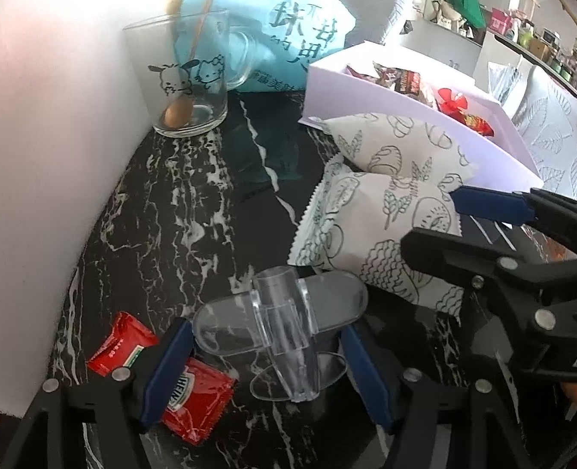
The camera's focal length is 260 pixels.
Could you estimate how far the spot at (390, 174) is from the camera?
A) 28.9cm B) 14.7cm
B
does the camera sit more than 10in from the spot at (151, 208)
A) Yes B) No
B
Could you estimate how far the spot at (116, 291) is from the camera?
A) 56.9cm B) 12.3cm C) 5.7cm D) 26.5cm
B
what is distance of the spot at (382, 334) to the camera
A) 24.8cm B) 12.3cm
B
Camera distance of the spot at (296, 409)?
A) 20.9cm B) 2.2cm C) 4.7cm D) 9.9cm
D
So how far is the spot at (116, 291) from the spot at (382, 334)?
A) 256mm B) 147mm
B
